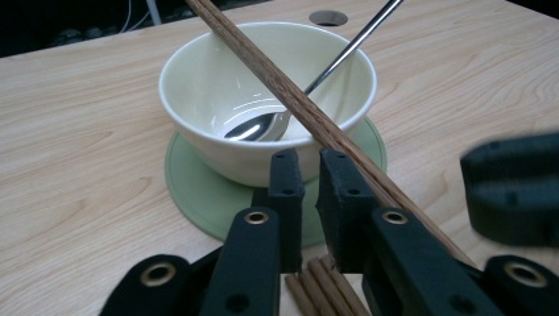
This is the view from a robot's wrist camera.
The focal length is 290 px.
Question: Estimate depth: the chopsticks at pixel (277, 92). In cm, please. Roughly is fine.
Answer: 14 cm.

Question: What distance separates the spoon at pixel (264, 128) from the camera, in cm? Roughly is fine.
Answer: 20 cm.

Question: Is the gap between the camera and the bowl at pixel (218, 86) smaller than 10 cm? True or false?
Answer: False.

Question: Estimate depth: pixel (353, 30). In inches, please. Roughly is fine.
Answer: 13 in.

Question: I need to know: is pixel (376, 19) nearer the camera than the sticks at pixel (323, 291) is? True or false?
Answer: False.

